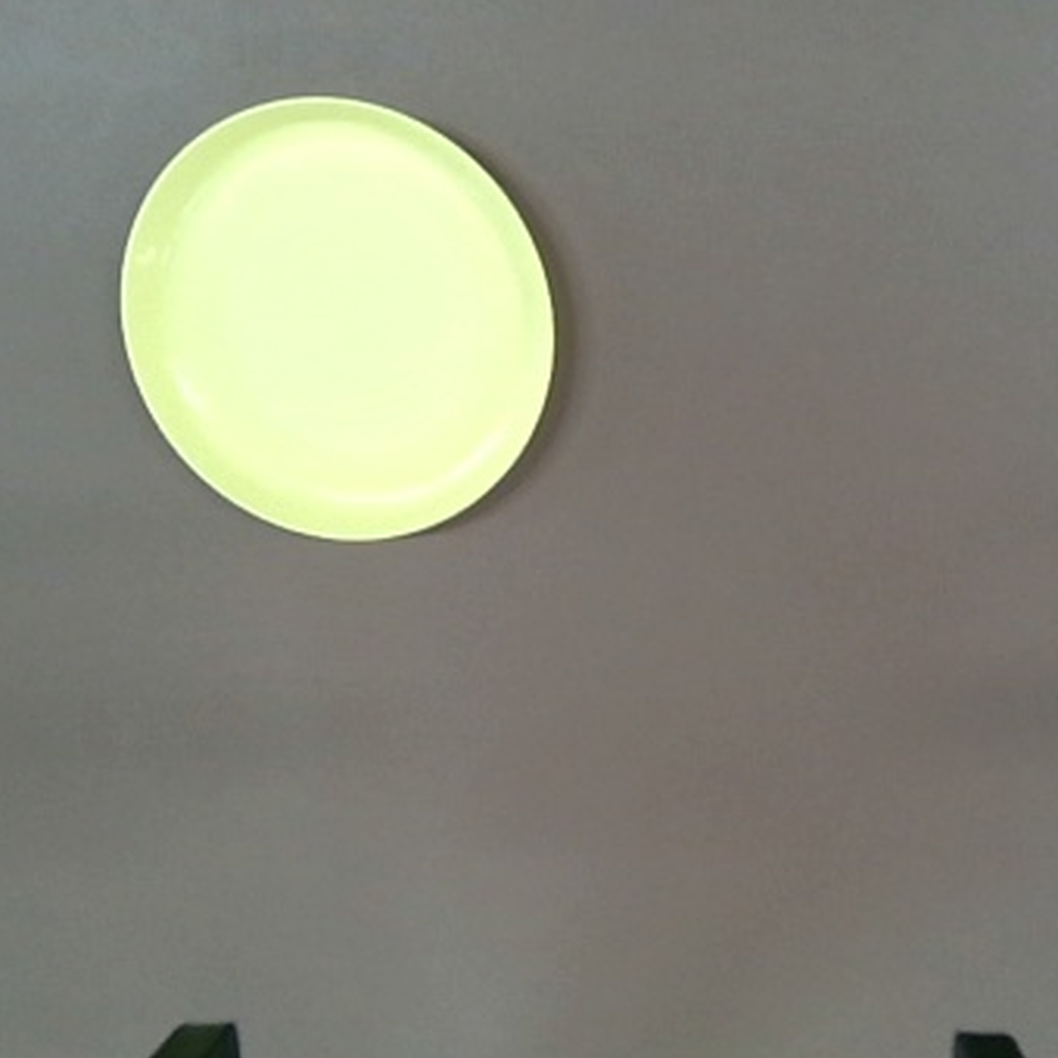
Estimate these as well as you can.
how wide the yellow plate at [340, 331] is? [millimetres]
184
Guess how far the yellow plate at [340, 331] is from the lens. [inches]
20.8
